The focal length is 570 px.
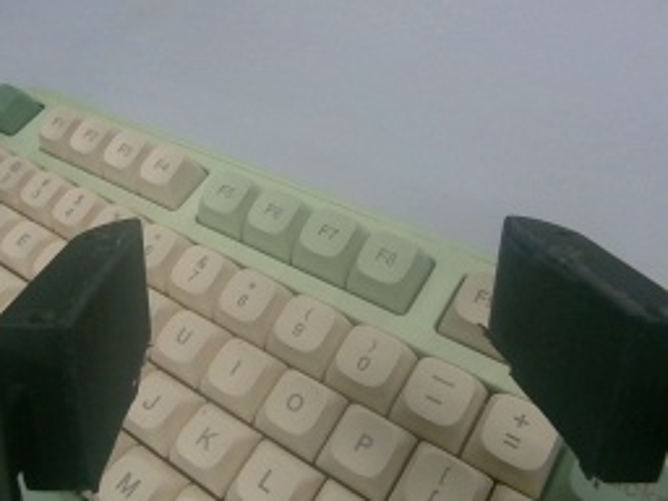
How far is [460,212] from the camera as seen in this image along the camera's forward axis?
215 mm

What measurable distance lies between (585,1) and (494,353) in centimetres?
22.5

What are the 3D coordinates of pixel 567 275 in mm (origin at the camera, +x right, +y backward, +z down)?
(33, -84, 4)

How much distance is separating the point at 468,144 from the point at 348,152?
1.91 inches

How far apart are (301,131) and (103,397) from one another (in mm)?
192

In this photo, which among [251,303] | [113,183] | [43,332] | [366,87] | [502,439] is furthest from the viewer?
[366,87]

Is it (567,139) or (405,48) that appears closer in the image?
(567,139)

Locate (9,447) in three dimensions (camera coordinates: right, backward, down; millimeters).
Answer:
(-36, -59, 22)

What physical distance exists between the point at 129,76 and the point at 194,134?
69 millimetres

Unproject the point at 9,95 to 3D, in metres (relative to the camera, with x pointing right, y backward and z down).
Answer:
(-0.135, -0.225, -0.065)

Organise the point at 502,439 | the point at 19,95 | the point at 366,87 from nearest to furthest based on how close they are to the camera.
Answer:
1. the point at 502,439
2. the point at 19,95
3. the point at 366,87

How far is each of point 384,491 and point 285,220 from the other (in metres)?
0.079

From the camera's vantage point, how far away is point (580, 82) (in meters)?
0.254

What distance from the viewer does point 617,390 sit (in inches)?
2.93

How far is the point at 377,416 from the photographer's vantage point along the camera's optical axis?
0.443 ft

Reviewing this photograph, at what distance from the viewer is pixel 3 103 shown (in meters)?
0.223

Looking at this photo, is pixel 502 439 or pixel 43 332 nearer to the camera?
pixel 43 332

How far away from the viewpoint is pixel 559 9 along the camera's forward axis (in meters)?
0.290

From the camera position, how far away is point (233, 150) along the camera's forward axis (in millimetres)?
249

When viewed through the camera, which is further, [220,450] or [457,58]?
[457,58]

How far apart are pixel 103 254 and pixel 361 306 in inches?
3.40

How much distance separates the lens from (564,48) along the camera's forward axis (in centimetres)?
27.0

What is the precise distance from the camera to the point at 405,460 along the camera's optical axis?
0.428ft
